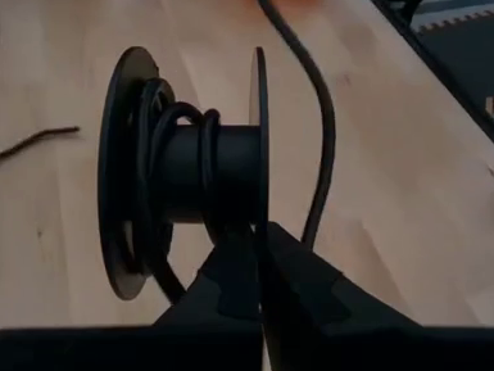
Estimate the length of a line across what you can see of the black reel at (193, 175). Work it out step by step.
Physical size ≈ 4.2 cm
Edges: (98, 175), (267, 175)
Size in the image = 267 - 98 = 169 px
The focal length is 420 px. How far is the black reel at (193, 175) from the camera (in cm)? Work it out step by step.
Distance from the camera = focal length · physical size / size in the image = 420 · 4.2 / 169 = 10.4 cm
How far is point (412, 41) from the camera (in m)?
0.46
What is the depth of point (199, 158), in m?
0.11
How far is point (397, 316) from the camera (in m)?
0.06
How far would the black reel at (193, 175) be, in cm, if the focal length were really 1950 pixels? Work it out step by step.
Distance from the camera = focal length · physical size / size in the image = 1950 · 4.2 / 169 = 48.5 cm
